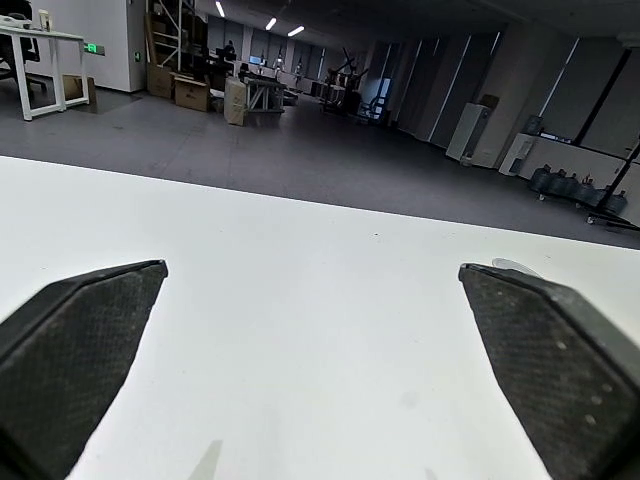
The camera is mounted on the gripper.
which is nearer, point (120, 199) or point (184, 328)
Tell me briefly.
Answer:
Closer: point (184, 328)
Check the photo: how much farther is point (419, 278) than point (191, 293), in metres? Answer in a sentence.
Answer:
Depth difference is 0.089 m.
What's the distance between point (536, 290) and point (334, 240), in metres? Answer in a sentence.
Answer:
My estimate is 0.270 m.
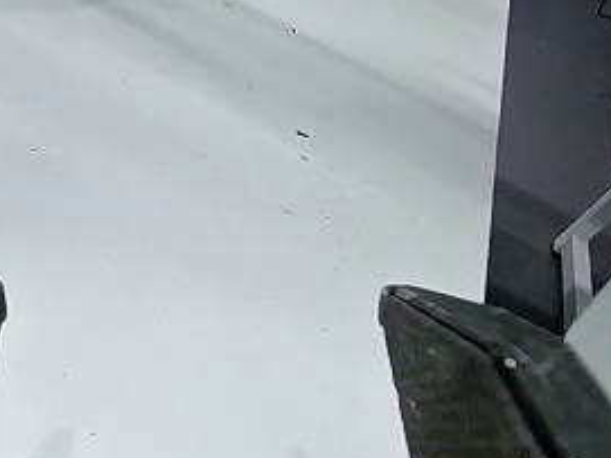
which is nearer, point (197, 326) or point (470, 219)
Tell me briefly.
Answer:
Closer: point (197, 326)
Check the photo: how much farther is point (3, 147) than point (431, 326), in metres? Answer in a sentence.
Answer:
Depth difference is 0.107 m.
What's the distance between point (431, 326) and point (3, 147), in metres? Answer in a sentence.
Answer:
My estimate is 0.153 m.
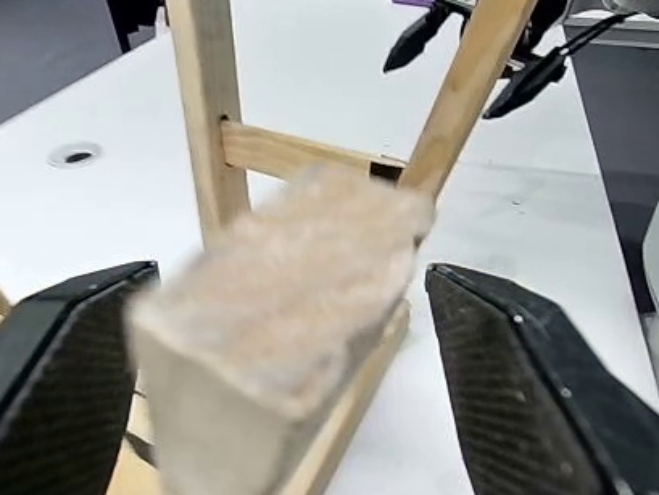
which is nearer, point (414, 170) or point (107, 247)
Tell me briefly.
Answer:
Closer: point (414, 170)
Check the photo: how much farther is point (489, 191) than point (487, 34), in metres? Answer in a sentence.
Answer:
Depth difference is 0.283 m.
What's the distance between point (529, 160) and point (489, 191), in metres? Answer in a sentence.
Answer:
My estimate is 0.076 m.
